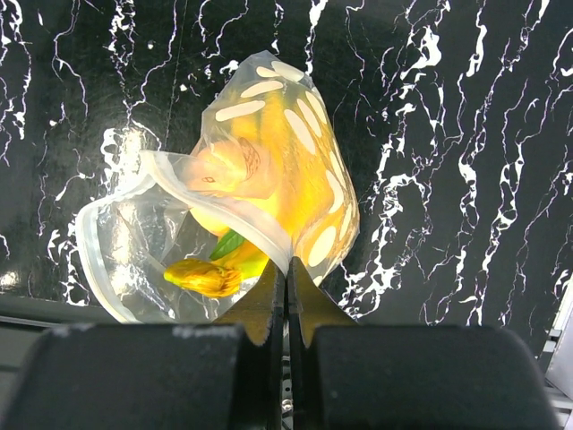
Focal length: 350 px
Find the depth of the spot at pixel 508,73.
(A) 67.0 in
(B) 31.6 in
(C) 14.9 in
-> C
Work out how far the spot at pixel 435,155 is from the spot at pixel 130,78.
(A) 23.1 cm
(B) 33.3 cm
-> B
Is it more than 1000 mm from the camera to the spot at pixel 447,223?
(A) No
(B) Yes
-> A
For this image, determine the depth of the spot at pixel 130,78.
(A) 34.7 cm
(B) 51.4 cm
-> A
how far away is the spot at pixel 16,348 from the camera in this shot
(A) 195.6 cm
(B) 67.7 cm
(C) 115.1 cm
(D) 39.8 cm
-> D
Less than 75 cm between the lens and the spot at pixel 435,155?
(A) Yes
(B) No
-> A
